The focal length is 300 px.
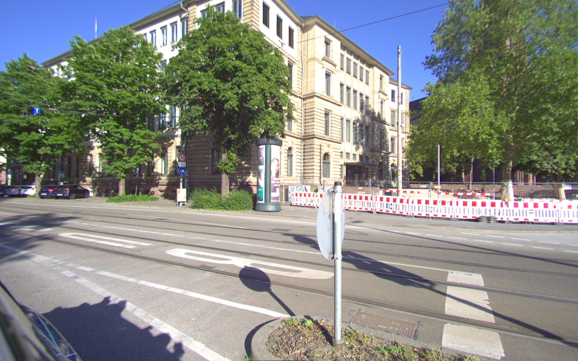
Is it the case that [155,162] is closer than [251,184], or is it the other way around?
[251,184]

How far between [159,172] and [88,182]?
13.7m

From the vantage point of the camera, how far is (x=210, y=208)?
19413 millimetres

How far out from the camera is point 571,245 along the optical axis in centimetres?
822

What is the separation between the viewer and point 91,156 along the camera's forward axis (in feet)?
127

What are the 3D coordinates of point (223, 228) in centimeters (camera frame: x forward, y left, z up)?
(1082, 221, -171)

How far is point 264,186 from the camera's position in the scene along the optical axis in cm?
1807

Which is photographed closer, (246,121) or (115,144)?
(246,121)

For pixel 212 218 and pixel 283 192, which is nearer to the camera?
pixel 212 218

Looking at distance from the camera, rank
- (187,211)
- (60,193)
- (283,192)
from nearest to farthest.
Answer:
(187,211) → (283,192) → (60,193)

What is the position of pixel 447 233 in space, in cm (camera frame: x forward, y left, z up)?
(1039, -564, -182)

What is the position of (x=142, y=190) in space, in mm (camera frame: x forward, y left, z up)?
(33195, 15664, -1155)

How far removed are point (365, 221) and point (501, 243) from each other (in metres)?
6.45

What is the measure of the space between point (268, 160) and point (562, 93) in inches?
820

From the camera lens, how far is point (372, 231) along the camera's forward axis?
10.6m

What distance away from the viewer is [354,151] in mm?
40598

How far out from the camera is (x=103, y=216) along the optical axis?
15.2 meters

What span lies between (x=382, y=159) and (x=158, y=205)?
108 feet

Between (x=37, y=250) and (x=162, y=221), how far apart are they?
6.00m

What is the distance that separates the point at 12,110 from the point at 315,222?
35.2m

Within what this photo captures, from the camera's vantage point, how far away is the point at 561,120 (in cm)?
2361

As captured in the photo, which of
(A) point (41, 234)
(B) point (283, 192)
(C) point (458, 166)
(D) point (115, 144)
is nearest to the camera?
(A) point (41, 234)

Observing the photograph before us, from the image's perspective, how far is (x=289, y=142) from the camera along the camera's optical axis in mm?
31548
